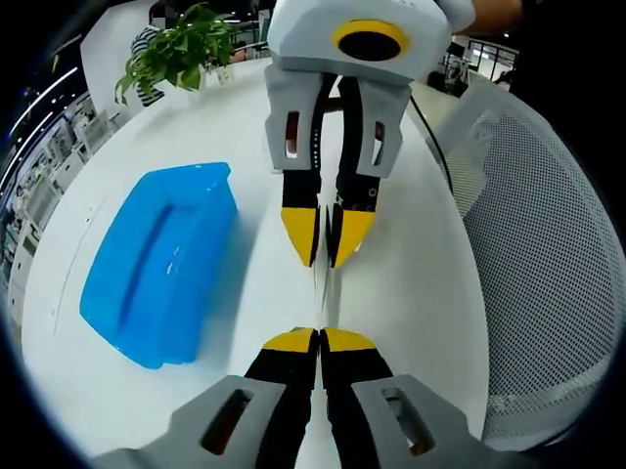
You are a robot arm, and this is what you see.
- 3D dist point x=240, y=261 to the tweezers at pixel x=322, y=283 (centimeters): 7.1
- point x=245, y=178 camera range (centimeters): 22.5
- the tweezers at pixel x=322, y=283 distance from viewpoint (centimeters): 15.4
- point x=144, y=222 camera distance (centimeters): 16.7
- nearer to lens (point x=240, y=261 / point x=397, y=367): point x=397, y=367
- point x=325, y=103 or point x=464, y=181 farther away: point x=464, y=181
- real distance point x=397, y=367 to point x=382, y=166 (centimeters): 13.4
